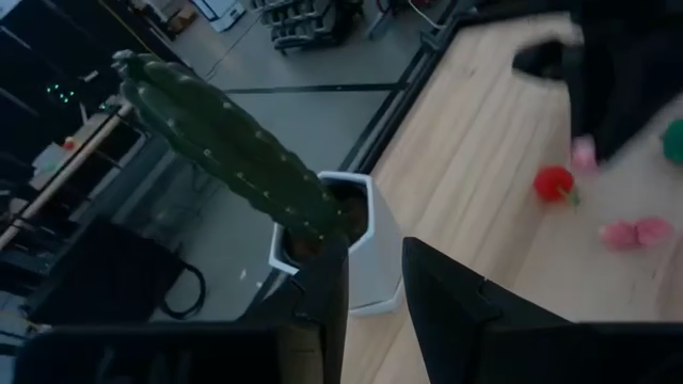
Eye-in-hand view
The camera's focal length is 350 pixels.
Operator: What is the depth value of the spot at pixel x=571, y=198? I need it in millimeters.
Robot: 383 millimetres.
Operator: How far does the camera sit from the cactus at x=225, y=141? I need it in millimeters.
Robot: 261 millimetres.
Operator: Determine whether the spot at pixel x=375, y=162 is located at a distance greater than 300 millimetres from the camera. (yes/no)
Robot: Yes.
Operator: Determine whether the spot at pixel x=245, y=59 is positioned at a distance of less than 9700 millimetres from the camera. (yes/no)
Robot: Yes.
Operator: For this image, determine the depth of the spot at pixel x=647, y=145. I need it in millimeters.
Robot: 374 millimetres.
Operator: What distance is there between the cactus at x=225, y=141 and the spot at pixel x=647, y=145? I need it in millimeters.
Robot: 436 millimetres.
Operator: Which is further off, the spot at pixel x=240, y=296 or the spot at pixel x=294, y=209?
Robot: The spot at pixel x=240, y=296.
